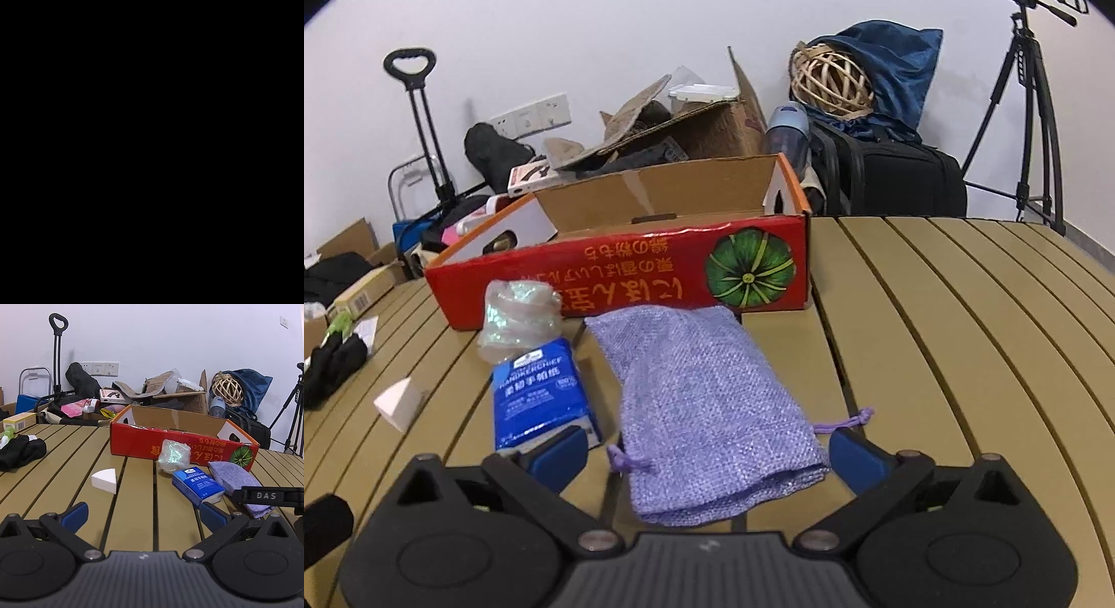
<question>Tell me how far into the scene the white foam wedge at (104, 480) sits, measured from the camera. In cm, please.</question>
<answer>25.7 cm</answer>
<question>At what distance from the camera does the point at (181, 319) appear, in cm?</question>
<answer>84.3 cm</answer>
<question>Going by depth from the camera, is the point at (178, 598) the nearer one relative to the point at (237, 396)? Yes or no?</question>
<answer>Yes</answer>
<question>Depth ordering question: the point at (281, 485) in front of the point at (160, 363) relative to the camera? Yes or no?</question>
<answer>Yes</answer>
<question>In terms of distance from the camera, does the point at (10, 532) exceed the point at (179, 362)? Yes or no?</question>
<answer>No</answer>
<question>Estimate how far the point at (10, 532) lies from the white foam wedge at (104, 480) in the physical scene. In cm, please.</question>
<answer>19.2 cm</answer>
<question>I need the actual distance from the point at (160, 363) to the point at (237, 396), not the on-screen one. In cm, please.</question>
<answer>50.9 cm</answer>
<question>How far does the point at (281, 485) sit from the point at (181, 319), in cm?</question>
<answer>106.7 cm</answer>
